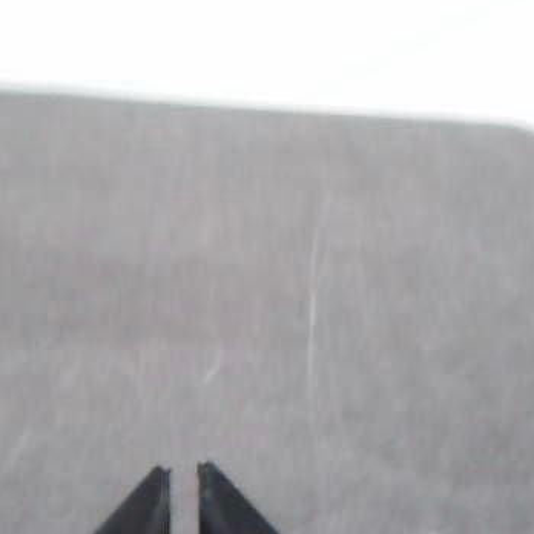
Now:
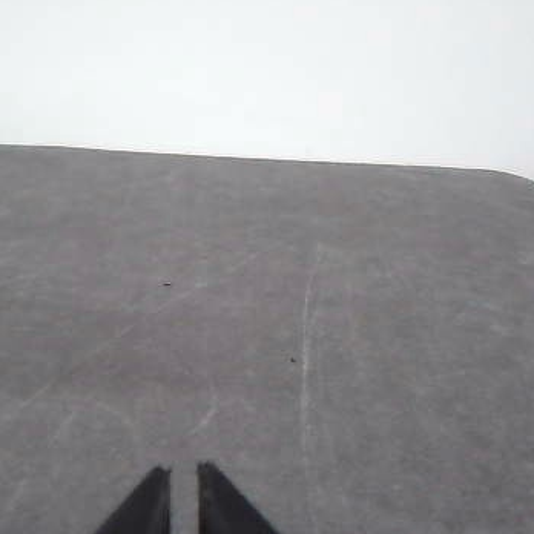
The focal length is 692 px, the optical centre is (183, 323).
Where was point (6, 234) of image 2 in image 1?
[8, 181]
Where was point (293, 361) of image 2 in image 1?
[300, 314]
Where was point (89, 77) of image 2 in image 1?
[93, 18]
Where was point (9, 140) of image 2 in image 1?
[11, 84]
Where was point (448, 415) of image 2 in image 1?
[457, 370]
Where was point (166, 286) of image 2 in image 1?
[171, 237]
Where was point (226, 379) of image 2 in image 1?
[231, 332]
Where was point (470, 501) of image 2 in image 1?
[476, 456]
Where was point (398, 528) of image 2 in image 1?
[403, 483]
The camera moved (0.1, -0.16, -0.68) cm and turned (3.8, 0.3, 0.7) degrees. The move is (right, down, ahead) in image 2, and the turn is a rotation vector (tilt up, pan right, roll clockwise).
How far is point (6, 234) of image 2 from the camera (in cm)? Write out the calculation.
In image 1: (8, 181)
Lens distortion: small
Corrected for the turn = (8, 181) rotated by (-3.8, -0.3, -0.7) degrees = (5, 230)
Parallax in y = 230 - 234 = -4 px, too small to triangulate
Depth ≈ 51.3 cm
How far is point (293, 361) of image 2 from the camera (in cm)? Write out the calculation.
In image 1: (300, 314)
Lens distortion: small
Corrected for the turn = (300, 314) rotated by (-3.8, -0.3, -0.7) degrees = (297, 359)
Parallax in x = 297 - 293 = 4 px, too small to triangulate
Depth ≈ 38.9 cm
